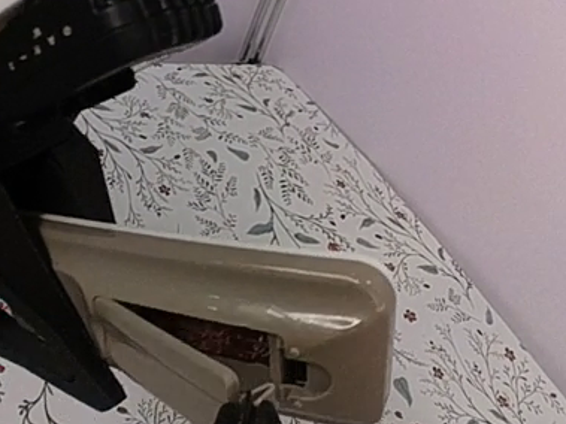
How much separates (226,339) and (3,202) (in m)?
0.071

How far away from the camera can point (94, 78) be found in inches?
3.91

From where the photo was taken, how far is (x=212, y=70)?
2.564ft

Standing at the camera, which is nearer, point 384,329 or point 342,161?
point 384,329

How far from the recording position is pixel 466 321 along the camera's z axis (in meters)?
0.576

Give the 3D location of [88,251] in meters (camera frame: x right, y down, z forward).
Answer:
(-0.053, 0.012, 0.134)

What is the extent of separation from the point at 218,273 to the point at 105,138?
0.497 metres

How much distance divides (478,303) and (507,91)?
263 mm

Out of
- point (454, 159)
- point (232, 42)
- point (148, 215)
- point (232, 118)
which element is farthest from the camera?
point (232, 42)

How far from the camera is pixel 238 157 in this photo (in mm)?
637

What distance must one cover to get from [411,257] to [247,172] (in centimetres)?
23.1

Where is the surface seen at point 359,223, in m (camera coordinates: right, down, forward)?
(0.095, 0.015, 0.634)

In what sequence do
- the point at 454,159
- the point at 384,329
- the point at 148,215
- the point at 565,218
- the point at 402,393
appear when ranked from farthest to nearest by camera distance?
the point at 454,159 → the point at 565,218 → the point at 148,215 → the point at 402,393 → the point at 384,329

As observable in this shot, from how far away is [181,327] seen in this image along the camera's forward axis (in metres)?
0.130

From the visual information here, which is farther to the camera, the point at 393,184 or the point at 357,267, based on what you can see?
the point at 393,184

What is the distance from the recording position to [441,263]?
640 millimetres

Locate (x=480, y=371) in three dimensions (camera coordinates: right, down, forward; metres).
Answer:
(0.221, 0.180, 0.526)

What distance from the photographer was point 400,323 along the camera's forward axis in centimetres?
53.6

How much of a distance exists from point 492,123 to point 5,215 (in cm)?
59.0

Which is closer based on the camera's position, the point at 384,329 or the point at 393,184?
the point at 384,329

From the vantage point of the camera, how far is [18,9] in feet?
0.324

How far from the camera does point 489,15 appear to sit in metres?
0.567

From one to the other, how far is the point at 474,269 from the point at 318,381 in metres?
0.587
